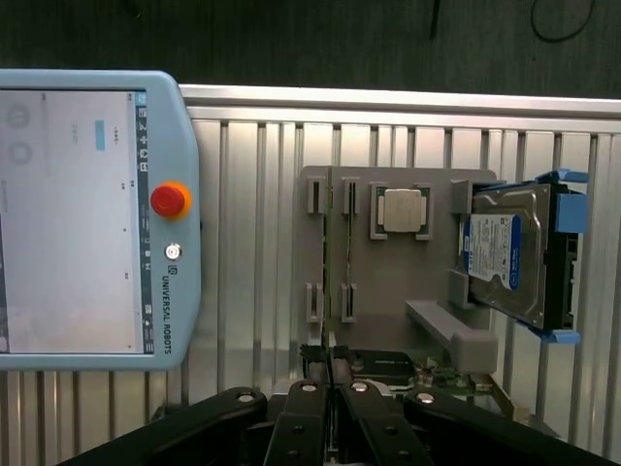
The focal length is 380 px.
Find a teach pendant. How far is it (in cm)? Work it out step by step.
Position in the image: (87, 213)
Edge pixels: (100, 71), (100, 369)
Size in pixels = 369 − 71 = 298 px
True size ≈ 29.2 cm
Depth = focal length × true size ÷ size in pixels = 380 × 29.2 ÷ 298 = 37.2 cm
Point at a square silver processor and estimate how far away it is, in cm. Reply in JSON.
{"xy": [404, 211], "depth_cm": 39.0}
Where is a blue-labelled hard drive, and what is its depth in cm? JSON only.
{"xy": [504, 254], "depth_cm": 31.1}
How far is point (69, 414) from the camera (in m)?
0.420
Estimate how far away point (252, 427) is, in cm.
9.5
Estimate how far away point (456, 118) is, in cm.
40.7
